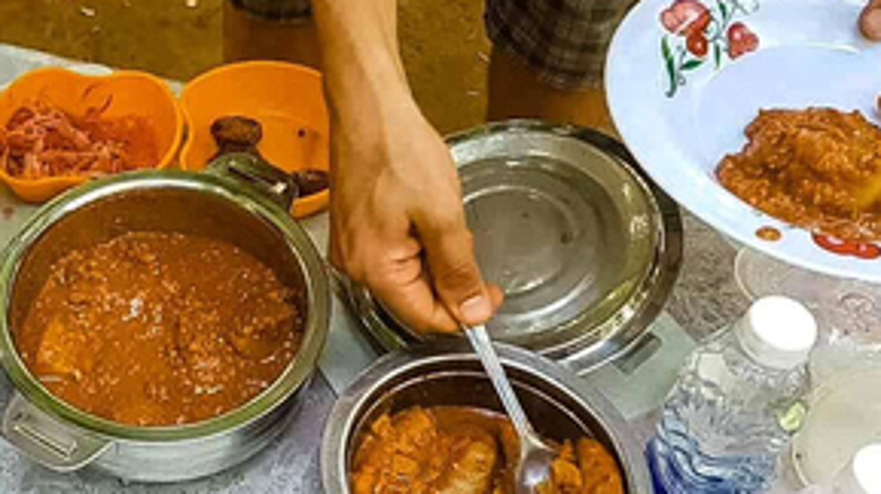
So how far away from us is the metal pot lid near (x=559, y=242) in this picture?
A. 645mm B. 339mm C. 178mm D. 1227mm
D. 1227mm
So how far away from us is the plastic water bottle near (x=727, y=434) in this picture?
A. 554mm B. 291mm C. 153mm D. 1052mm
D. 1052mm
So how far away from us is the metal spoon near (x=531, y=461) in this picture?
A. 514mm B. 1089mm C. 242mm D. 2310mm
B. 1089mm
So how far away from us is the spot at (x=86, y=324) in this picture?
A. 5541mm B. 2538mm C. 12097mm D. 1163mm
D. 1163mm
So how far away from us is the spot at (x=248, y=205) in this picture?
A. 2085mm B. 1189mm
B. 1189mm
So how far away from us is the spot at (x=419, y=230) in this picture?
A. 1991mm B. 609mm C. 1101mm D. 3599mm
C. 1101mm
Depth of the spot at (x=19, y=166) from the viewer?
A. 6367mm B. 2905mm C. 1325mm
C. 1325mm
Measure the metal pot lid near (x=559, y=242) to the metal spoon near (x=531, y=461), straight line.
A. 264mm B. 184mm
B. 184mm
